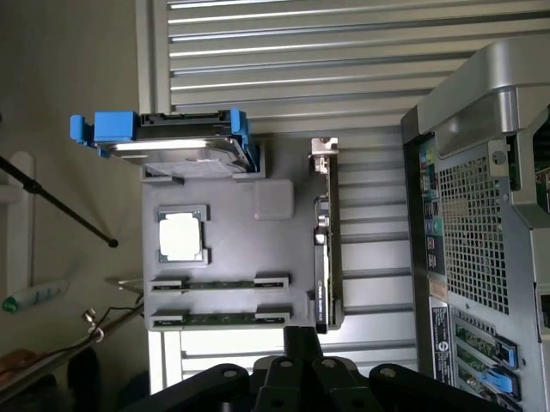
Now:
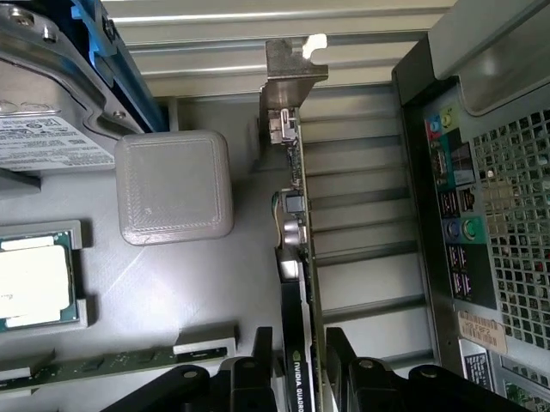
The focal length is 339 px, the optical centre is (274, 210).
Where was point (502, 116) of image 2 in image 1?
[454, 160]
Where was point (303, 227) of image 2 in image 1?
[327, 217]
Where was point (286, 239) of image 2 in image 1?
[319, 224]
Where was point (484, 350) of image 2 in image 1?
[446, 305]
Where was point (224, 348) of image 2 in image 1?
[282, 283]
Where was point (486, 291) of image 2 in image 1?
[442, 265]
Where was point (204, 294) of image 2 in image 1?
[271, 253]
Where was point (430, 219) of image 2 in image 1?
[417, 218]
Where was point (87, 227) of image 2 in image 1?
[208, 209]
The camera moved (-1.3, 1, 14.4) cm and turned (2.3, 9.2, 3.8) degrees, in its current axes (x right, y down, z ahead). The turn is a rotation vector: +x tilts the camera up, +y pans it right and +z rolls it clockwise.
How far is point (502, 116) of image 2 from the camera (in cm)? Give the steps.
Match in image 1: (454, 160)
Lens distortion: small
With the camera's turn undone = (454, 160) rotated by (-2.3, -9.2, -3.8) degrees = (386, 167)
Parallax in x = 386 - 502 = -116 px
Pixels from centre = 386 - 274 = 112 px
Depth = (focal length * move right - pixels from centre * move ahead) / parallax = (339 * (-1.3) - 112 * 14.4) / (-116) = (-440.7 - 1612.8) / (-116) = -2053.5 / (-116) = 17.7 cm
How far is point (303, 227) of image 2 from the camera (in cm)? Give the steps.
Match in image 1: (327, 217)
Lens distortion: small
With the camera's turn undone = (327, 217) rotated by (-2.3, -9.2, -3.8) degrees = (273, 229)
Parallax in x = 273 - 303 = -30 px
Pixels from centre = 273 - 274 = -1 px
Depth = (focal length * move right - pixels from centre * move ahead) / parallax = (339 * (-1.3) - (-1) * 14.4) / (-30) = (-440.7 - (-14.4)) / (-30) = -426.3 / (-30) = 14.2 cm
